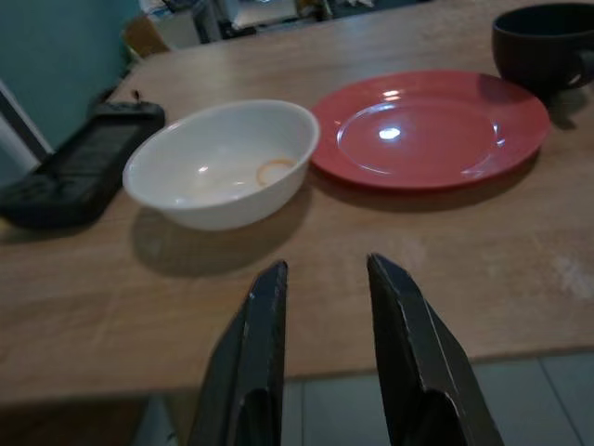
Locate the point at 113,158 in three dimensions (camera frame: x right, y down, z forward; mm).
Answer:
(-185, -62, 376)

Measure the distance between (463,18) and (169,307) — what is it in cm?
59.3

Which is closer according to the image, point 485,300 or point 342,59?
point 485,300

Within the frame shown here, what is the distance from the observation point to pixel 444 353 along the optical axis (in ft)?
0.226

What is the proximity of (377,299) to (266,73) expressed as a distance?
0.518 m

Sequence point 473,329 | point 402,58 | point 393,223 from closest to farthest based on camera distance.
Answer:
1. point 473,329
2. point 393,223
3. point 402,58

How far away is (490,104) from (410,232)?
18.0cm

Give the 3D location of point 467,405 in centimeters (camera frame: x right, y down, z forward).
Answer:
(2.7, 3.0, 6.0)

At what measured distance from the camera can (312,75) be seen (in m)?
0.509

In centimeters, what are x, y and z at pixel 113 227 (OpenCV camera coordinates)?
(-16.0, 0.6, 32.6)

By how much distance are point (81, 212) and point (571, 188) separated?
0.383 metres

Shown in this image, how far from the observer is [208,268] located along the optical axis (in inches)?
10.50

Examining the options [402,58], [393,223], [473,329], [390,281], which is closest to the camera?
[390,281]

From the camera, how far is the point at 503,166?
0.270m

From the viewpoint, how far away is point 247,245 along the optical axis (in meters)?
0.276

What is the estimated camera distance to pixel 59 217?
328 mm

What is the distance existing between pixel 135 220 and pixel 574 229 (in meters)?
0.327

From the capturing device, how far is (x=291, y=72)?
0.534m

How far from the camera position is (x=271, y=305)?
0.081m

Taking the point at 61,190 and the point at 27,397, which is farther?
the point at 61,190

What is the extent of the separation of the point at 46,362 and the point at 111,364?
0.150ft

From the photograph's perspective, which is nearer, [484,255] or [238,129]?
[484,255]

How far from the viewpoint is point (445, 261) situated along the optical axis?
9.09 inches
